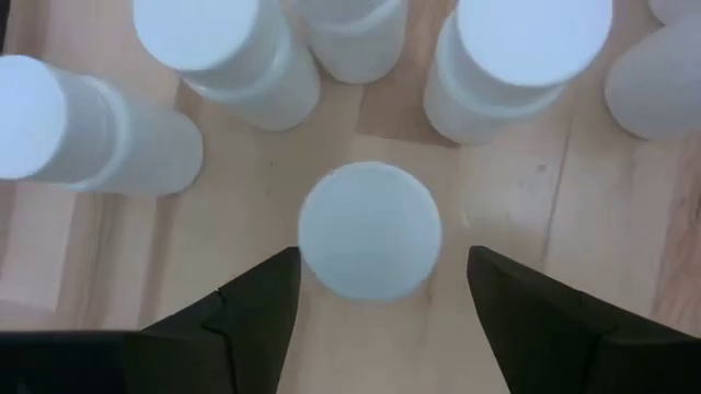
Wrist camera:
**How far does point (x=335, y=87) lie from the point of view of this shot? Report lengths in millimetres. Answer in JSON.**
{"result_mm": 160}

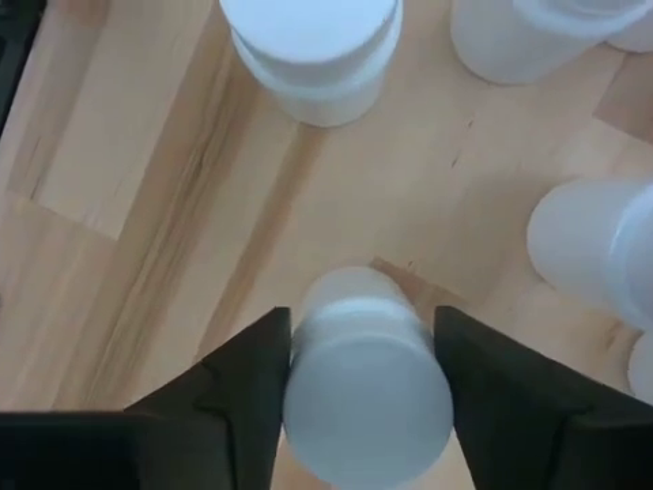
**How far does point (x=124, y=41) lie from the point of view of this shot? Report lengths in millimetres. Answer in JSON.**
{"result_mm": 152}

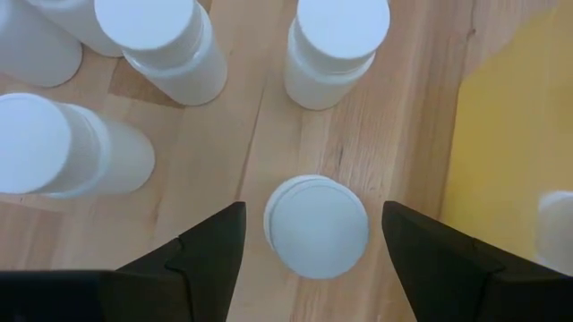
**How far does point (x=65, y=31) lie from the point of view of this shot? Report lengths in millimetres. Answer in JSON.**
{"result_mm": 155}

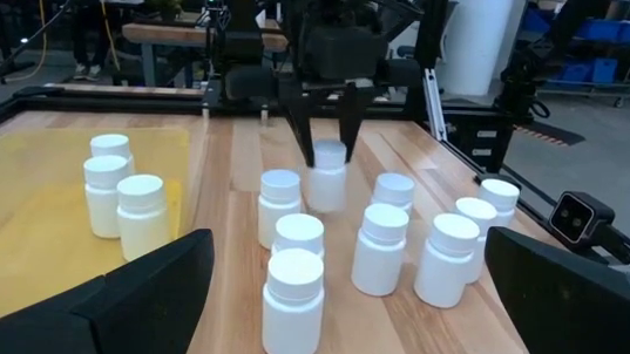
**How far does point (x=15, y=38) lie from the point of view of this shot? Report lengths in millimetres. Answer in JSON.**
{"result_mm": 3784}

